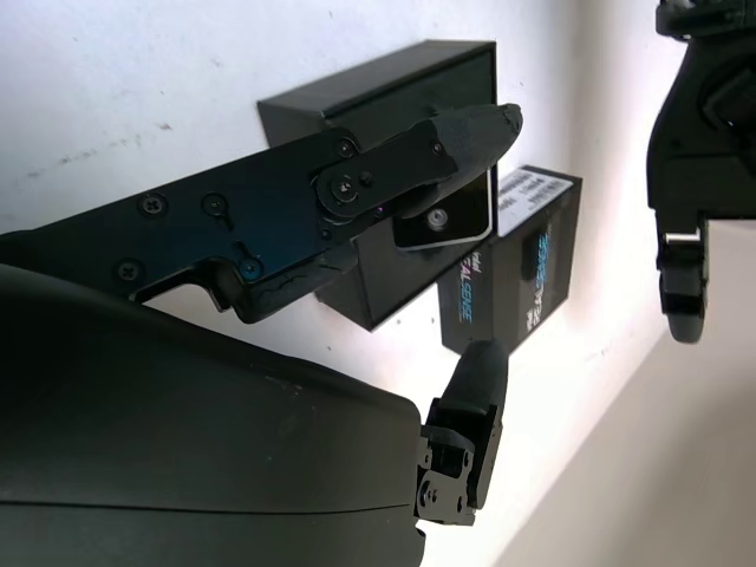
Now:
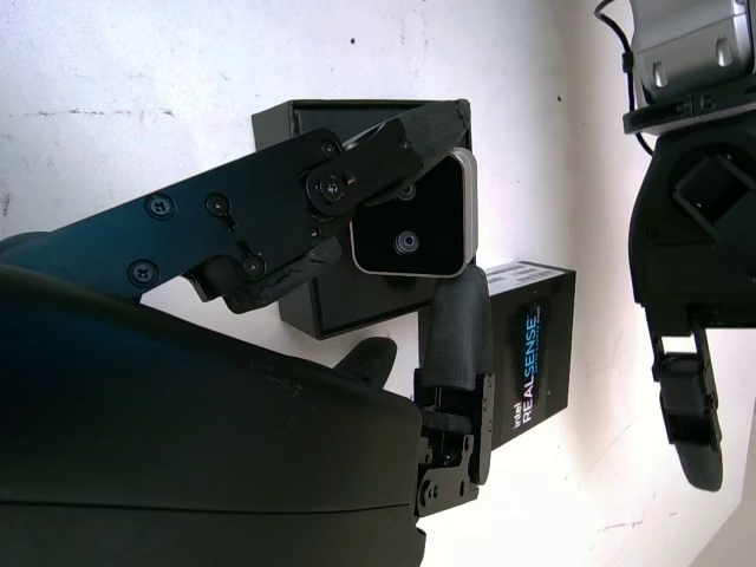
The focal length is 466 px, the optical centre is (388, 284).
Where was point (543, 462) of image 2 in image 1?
[540, 334]
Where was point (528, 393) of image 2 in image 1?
[538, 301]
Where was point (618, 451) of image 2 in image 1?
[598, 305]
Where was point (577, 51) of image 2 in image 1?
out of view
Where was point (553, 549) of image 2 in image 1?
[545, 393]
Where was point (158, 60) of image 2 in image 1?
[138, 66]
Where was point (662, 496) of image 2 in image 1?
[628, 326]
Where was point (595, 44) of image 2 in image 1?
out of view
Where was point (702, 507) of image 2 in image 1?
[656, 323]
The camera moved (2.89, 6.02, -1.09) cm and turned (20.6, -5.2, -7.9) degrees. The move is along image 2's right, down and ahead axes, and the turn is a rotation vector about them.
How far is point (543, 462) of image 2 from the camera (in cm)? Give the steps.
In image 1: (540, 334)
Lens distortion: small
Corrected for the turn = (540, 334) rotated by (-20.6, 5.2, 7.9) degrees = (589, 552)
Shift in y = 552 - 462 = 90 px
Pixels from centre = 552 - 284 = 268 px
Depth = (focal length * move down - pixels from centre * move ahead) / shift = (466 * 6.02 - 268 * (-1.09)) / 90 = (2805.32 - (-292.12)) / 90 = 3097.44 / 90 = 34.4 cm
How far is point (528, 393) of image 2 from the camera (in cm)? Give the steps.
In image 1: (538, 301)
Lens distortion: small
Corrected for the turn = (538, 301) rotated by (-20.6, 5.2, 7.9) degrees = (586, 510)
Shift in y = 510 - 393 = 117 px
Pixels from centre = 510 - 284 = 226 px
Depth = (focal length * move down - pixels from centre * move ahead) / shift = (466 * 6.02 - 226 * (-1.09)) / 117 = (2805.32 - (-246.34)) / 117 = 3051.66 / 117 = 26.1 cm
